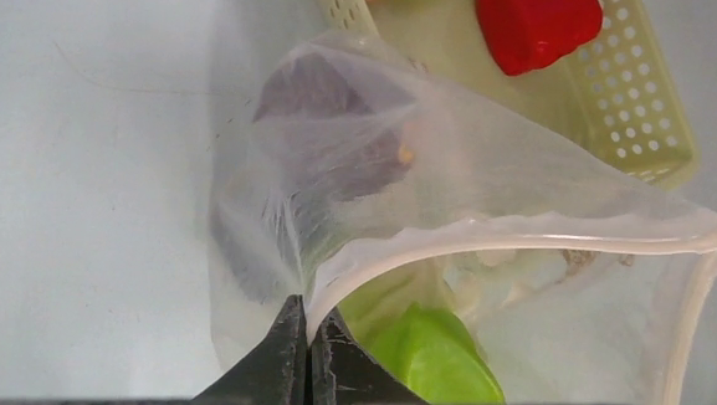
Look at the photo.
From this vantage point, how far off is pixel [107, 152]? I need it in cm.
about 36.4 cm
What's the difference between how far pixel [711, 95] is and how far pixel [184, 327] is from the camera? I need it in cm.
about 17.2 cm
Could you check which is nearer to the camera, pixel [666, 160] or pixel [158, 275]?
pixel [158, 275]
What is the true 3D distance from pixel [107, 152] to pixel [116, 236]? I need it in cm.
about 5.9 cm
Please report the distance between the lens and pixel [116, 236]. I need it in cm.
about 36.1 cm
